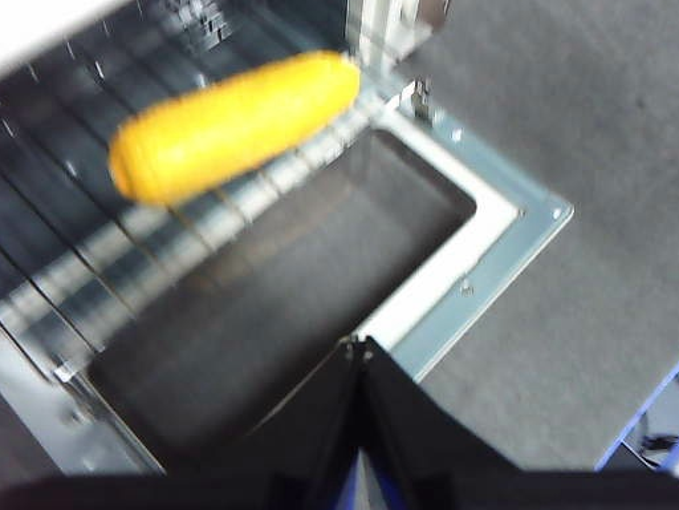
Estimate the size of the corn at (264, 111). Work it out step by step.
Real size ≈ 13.4 cm
Opposite edges: (111, 177), (358, 72)
Size in pixels = √((358 − 111)² + (177 − 72)²) = 268 px
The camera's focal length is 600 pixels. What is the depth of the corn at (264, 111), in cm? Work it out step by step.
Depth = focal length × real size / size in pixels = 600 × 13.4 / 268 = 30.0 cm
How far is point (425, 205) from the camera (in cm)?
40.2
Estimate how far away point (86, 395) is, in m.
0.29
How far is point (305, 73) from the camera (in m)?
0.30
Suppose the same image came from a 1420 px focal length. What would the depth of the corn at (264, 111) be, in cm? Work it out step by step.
Depth = focal length × real size / size in pixels = 1420 × 13.4 / 268 = 71.0 cm
